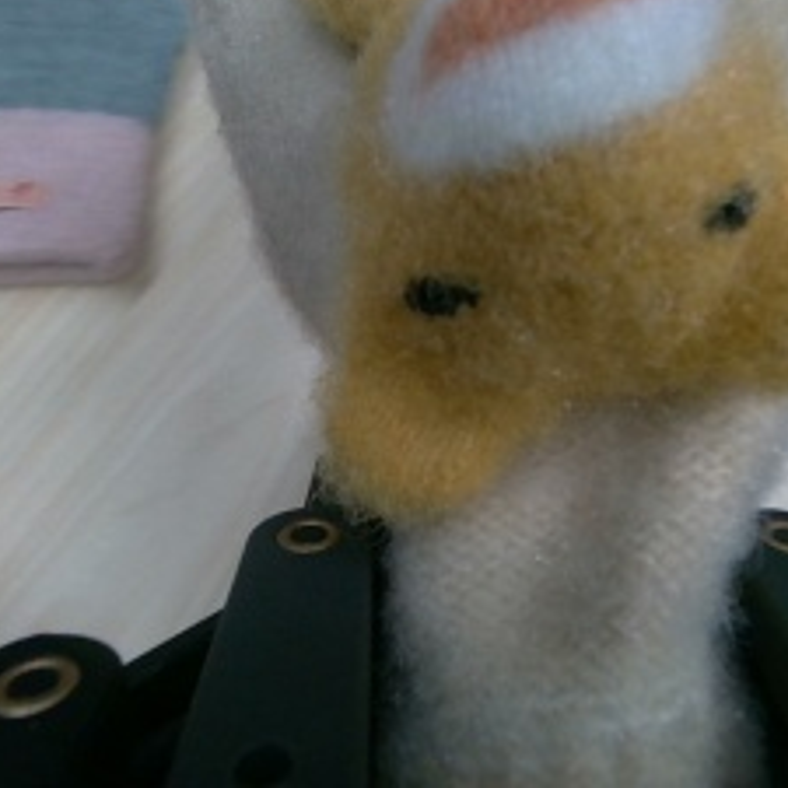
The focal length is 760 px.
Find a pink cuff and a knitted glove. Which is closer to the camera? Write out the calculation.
Pink cuff: at (12, 187), depth ≈ 22.7 cm
Knitted glove: at (33, 29), depth ≈ 25.2 cm
Compare the depths: 22.7 < 25.2
Closer: pink cuff
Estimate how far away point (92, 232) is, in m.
0.23
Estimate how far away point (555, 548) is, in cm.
7.2
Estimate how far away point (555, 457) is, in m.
0.07
